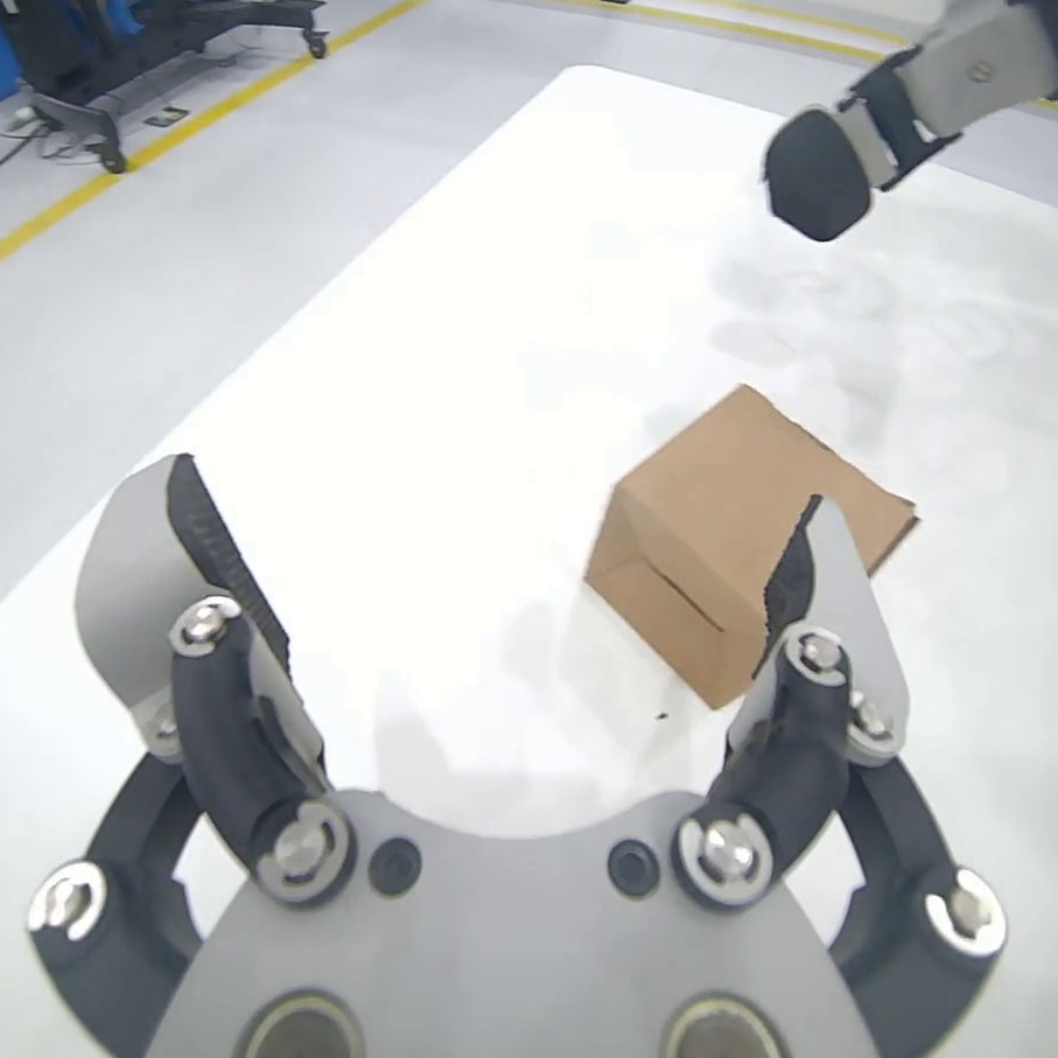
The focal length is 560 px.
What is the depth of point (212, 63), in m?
2.098
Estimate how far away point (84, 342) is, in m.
1.203
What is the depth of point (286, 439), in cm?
30.1
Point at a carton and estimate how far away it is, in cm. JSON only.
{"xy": [743, 559], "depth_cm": 18.9}
